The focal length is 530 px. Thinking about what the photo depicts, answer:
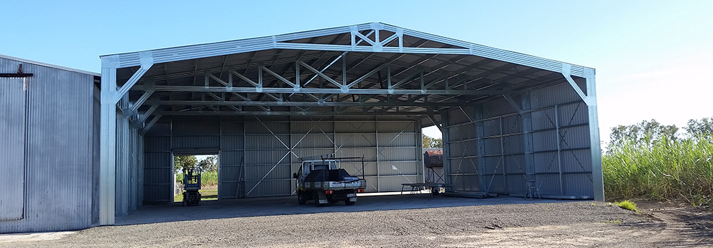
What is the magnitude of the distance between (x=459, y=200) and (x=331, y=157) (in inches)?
244

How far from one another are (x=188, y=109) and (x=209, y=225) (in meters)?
14.2

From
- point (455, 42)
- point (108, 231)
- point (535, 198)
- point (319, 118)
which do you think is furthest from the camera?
point (319, 118)

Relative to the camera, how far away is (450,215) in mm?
14539

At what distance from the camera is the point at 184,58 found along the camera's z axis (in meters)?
14.7

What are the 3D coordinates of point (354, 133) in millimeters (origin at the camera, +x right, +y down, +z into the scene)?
(-139, 537, 30250)

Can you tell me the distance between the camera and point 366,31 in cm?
1638

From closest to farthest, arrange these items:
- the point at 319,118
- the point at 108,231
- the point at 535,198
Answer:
the point at 108,231 < the point at 535,198 < the point at 319,118

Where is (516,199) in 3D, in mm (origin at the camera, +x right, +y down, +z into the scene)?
(6184, 2911, 20391)

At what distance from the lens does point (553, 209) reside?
15492 mm

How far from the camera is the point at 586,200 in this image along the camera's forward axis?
18.2 m

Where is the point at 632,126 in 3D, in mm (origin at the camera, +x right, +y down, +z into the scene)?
(29850, 263, 57219)

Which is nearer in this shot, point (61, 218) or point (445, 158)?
point (61, 218)

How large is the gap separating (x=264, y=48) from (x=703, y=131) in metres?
51.0

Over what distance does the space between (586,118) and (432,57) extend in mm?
5735

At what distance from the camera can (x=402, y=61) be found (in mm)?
19703

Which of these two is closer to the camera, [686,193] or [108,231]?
[108,231]

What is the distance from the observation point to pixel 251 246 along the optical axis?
10.3 m

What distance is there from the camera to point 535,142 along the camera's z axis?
2106 cm

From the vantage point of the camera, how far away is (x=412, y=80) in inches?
861

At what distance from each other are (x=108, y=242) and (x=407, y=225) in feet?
21.8

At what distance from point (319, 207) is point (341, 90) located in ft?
14.3

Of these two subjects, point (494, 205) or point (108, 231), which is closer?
point (108, 231)
